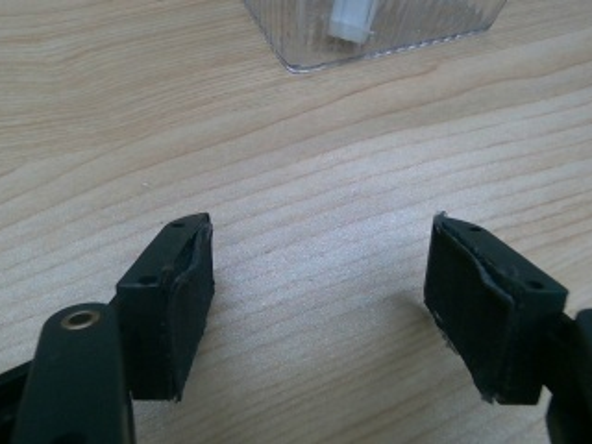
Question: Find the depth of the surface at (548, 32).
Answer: Its depth is about 18.3 centimetres.

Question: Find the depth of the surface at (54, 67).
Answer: Its depth is about 14.5 centimetres.

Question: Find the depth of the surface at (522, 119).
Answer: Its depth is about 15.2 centimetres.

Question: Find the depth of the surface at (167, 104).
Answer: Its depth is about 14.1 centimetres.

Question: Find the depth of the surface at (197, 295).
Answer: Its depth is about 8.0 centimetres.

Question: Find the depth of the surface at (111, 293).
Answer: Its depth is about 10.5 centimetres.

